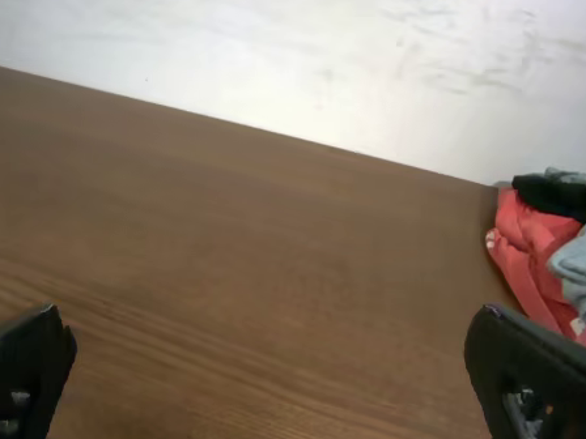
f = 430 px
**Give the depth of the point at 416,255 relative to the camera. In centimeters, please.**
43.6

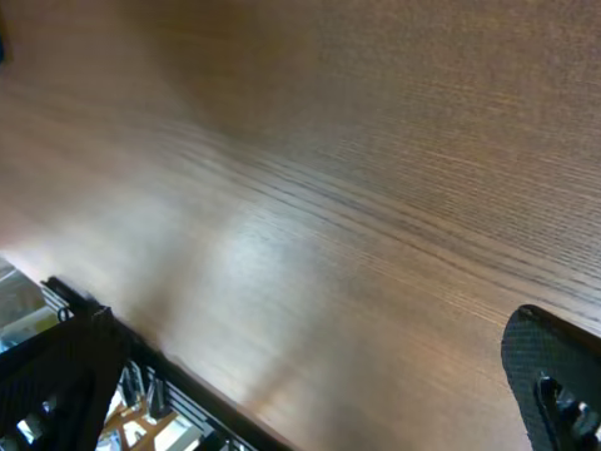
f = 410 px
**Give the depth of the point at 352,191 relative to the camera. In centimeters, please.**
28.3

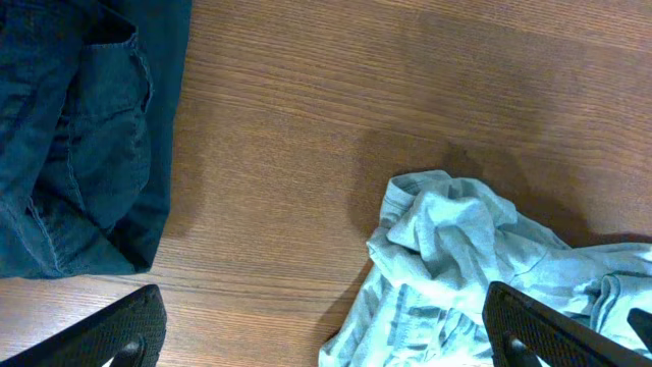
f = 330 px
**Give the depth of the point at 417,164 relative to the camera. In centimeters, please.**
28.9

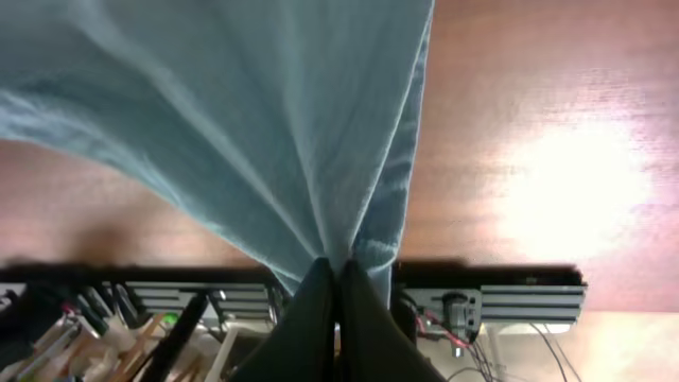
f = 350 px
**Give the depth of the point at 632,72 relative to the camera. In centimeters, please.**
25.2

